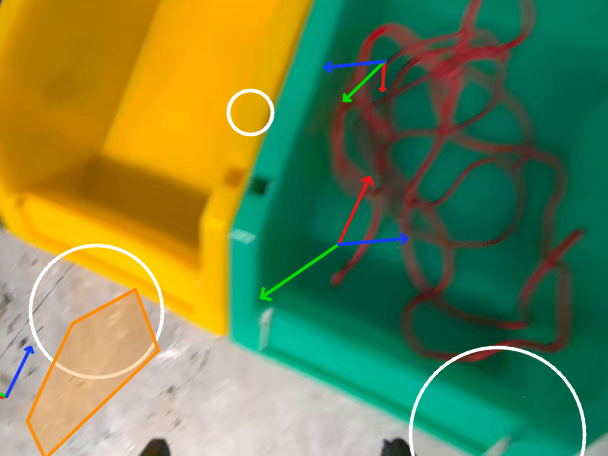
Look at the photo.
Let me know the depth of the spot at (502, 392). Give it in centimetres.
16.2 cm

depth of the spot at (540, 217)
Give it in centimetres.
20.0 cm

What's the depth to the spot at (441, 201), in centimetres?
20.5 cm

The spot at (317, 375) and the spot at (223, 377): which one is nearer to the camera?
The spot at (317, 375)

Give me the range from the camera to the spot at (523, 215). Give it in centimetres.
20.1 cm

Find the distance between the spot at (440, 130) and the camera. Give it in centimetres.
20.5 cm

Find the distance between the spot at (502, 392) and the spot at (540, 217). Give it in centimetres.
7.6 cm

